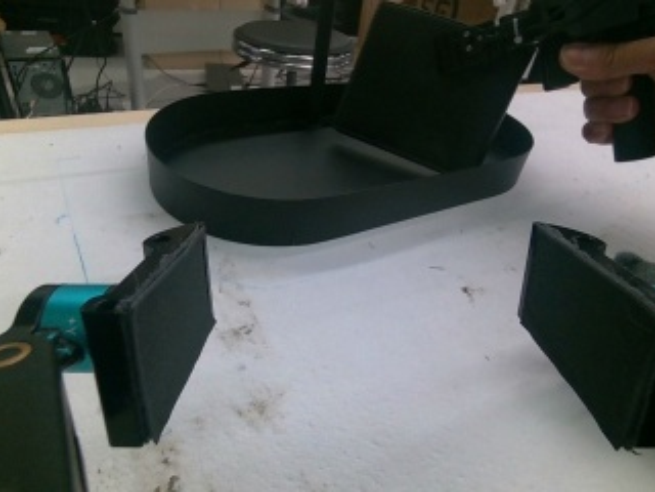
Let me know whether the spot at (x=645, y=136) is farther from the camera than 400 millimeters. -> nope
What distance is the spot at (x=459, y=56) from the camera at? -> ~292 millimeters
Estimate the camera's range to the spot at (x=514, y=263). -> ~261 millimeters
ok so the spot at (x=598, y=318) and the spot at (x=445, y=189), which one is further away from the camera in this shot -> the spot at (x=445, y=189)
